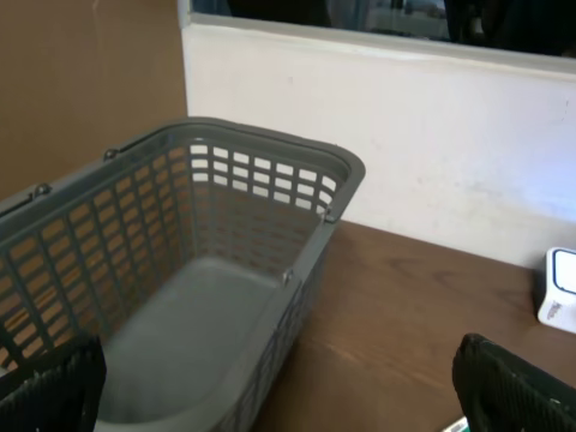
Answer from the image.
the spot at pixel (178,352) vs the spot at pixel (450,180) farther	spot at pixel (450,180)
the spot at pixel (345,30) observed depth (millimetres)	723
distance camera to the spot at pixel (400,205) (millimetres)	814
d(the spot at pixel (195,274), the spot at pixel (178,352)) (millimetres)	153
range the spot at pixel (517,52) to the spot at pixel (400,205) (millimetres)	333
